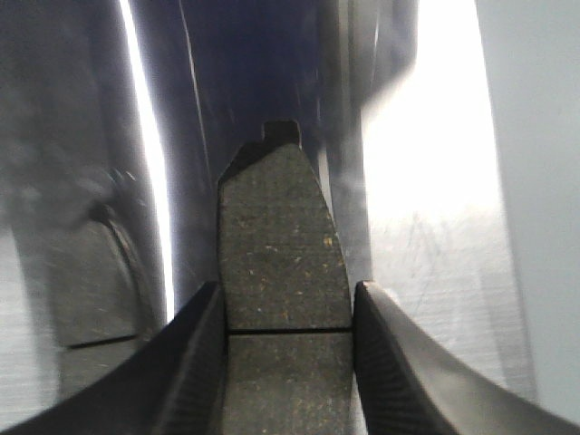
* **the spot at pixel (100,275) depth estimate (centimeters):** 19.1
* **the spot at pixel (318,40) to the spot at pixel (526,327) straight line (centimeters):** 15.8
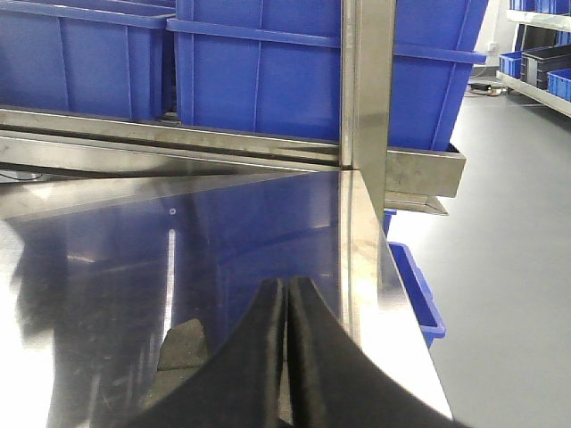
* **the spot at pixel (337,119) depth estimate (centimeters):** 69.5
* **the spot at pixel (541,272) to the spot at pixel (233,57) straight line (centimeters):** 155.2
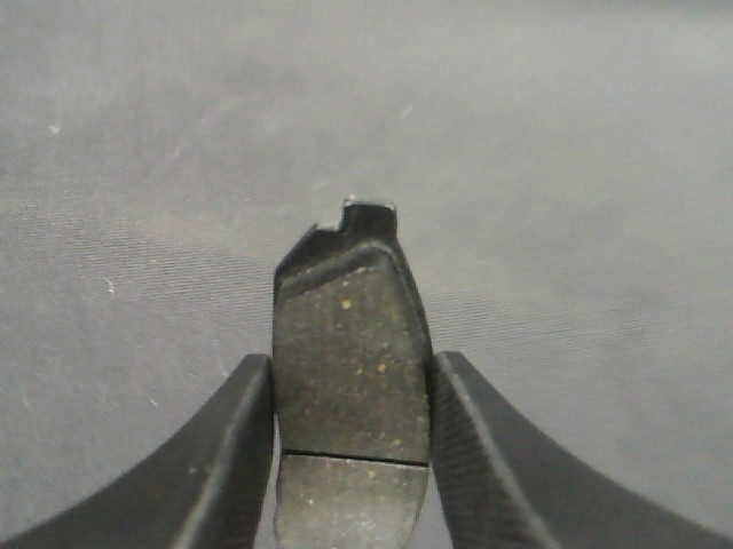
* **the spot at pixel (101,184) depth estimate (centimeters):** 39.7
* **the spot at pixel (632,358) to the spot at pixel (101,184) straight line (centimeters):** 39.1
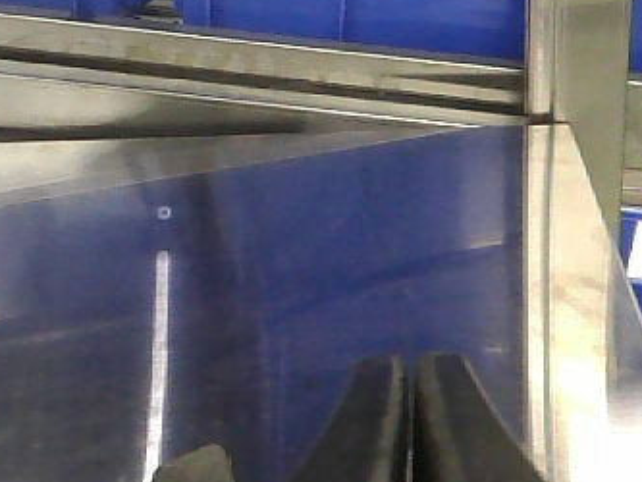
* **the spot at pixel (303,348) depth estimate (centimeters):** 40.8
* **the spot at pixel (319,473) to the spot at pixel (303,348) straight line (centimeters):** 31.9
